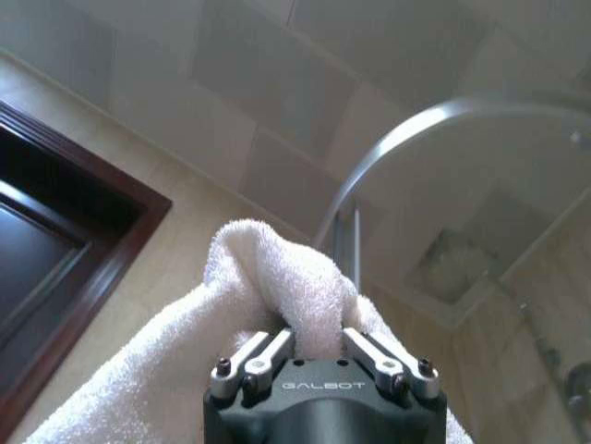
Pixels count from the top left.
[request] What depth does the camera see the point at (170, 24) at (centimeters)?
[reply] Relative to the camera, the point at (170, 24) sits at a depth of 118 cm.
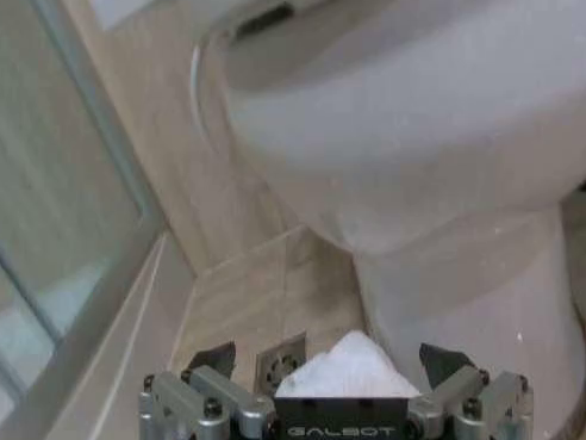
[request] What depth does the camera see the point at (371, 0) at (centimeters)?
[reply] Relative to the camera, the point at (371, 0) sits at a depth of 20 cm.
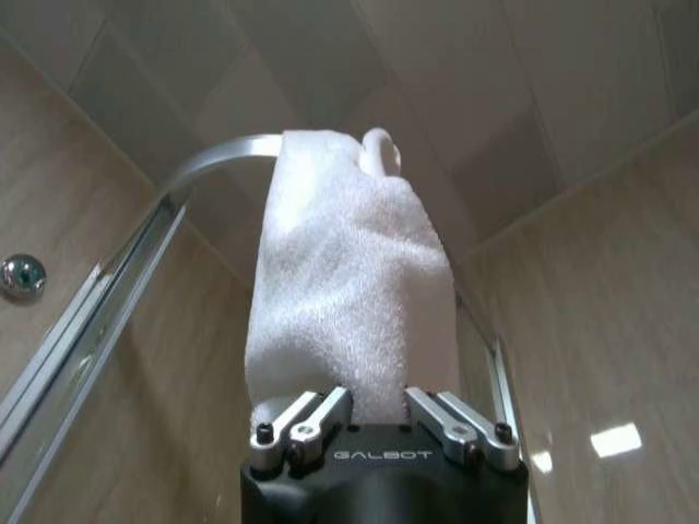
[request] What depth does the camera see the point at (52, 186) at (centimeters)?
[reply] Relative to the camera, the point at (52, 186) sits at a depth of 112 cm.
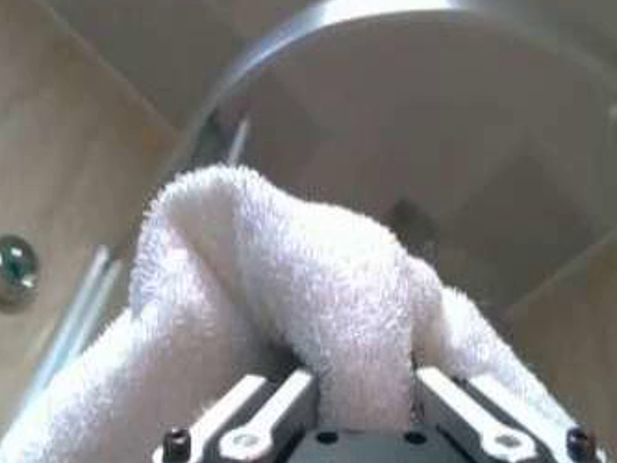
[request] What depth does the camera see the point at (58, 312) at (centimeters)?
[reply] Relative to the camera, the point at (58, 312) sits at a depth of 114 cm.
